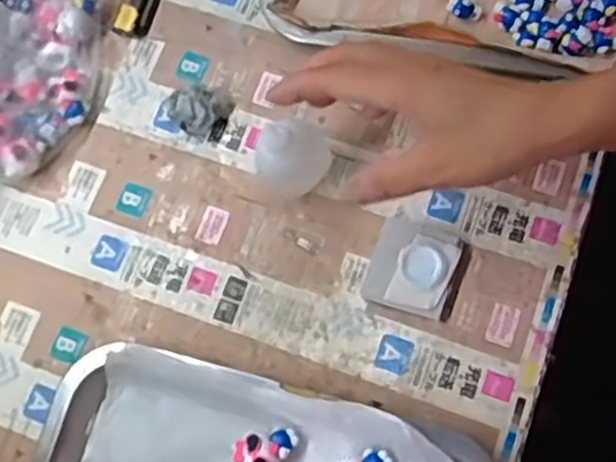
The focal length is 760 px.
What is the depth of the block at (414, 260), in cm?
46.2
